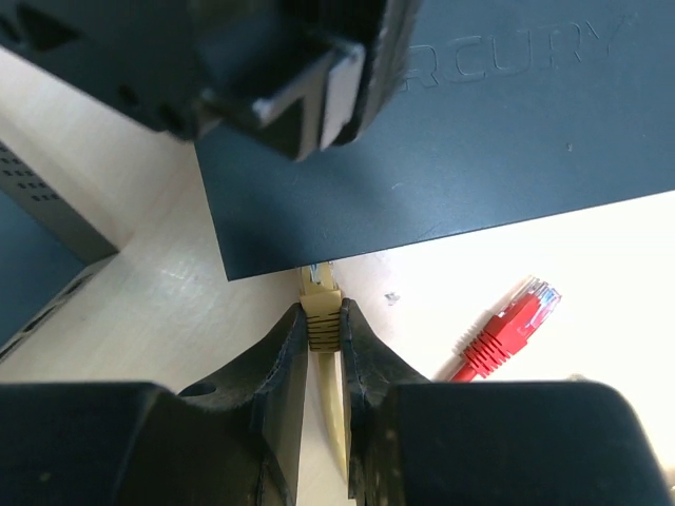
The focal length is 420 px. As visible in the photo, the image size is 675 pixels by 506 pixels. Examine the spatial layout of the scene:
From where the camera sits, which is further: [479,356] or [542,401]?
[479,356]

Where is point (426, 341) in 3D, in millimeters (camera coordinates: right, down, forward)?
(33, 32, 158)

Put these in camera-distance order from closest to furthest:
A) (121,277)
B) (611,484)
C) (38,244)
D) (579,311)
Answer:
1. (611,484)
2. (38,244)
3. (121,277)
4. (579,311)

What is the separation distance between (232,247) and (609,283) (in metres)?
0.146

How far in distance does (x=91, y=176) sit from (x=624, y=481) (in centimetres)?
14.9

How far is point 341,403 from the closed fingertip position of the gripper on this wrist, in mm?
36

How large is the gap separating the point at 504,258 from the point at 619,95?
63mm

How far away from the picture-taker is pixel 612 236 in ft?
0.529

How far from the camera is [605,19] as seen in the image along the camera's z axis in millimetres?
116

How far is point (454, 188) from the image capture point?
0.119 metres

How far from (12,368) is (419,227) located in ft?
0.464

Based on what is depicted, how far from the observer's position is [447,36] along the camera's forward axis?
0.111m

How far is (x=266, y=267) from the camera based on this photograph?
11.7cm

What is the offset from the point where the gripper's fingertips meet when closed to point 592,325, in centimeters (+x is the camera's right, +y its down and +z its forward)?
(10.7, 0.9, 1.7)

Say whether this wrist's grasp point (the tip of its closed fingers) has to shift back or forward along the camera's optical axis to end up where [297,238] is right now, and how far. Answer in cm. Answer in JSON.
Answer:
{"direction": "back", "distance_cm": 3.2}

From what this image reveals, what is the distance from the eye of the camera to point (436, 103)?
11.3 centimetres

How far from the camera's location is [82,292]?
0.138 meters

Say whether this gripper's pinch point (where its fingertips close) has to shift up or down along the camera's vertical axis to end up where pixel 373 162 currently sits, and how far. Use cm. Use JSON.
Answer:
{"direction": "up", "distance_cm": 4.5}

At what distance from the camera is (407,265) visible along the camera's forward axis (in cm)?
15.2

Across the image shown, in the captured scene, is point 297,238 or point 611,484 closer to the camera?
point 611,484

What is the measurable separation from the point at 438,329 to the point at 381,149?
7.6 centimetres

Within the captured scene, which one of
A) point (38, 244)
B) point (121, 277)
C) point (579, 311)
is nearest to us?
point (38, 244)

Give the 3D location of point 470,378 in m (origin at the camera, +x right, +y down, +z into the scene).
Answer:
(0.050, 0.047, 0.158)

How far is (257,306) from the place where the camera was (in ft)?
0.481

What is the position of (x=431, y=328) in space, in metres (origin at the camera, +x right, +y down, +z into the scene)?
(0.035, 0.027, 0.157)

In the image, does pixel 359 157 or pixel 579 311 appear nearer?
pixel 359 157
